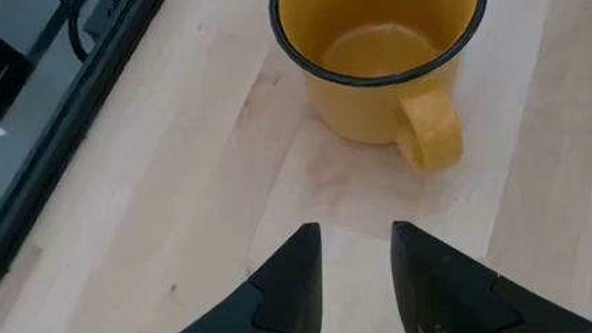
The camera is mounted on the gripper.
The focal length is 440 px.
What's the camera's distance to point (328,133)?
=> about 31.1 centimeters
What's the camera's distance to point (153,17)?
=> about 38.2 centimeters
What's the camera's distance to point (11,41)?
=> about 168.9 centimeters
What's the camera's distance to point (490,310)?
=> about 6.3 centimeters
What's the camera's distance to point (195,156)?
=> about 32.7 centimeters
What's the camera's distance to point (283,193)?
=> about 30.3 centimeters
